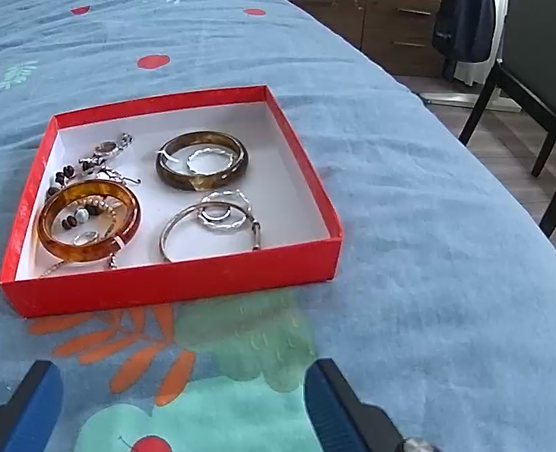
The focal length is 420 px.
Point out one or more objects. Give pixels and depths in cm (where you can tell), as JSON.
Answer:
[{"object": "dark brown bangle", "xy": [203, 160]}, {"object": "amber bangle", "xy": [90, 221]}, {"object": "shallow red box", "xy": [176, 282], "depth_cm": 23.1}, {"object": "silver bangle", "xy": [210, 228]}]

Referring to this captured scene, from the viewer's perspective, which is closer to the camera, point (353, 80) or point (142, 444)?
point (142, 444)

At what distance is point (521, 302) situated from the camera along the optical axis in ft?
0.855

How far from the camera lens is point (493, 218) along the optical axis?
329 millimetres

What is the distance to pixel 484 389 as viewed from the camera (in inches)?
8.28

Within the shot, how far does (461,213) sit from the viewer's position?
326 millimetres

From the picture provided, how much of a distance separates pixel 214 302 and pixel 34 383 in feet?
0.520

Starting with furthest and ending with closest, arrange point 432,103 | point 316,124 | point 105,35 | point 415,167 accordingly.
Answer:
point 432,103
point 105,35
point 316,124
point 415,167

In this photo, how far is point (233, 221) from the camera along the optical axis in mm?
298

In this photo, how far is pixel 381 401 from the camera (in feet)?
0.672

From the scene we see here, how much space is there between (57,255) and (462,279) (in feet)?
0.918

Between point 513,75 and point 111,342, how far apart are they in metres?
1.069

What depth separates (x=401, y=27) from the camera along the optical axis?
161.3 cm

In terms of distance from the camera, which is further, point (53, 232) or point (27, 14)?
point (27, 14)

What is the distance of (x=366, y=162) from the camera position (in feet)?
1.169

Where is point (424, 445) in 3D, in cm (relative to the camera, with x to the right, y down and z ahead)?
(3.4, 4.5, 7.8)

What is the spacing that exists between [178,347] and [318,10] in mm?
1594

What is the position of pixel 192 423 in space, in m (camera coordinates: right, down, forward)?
(-0.040, 0.099, 0.193)
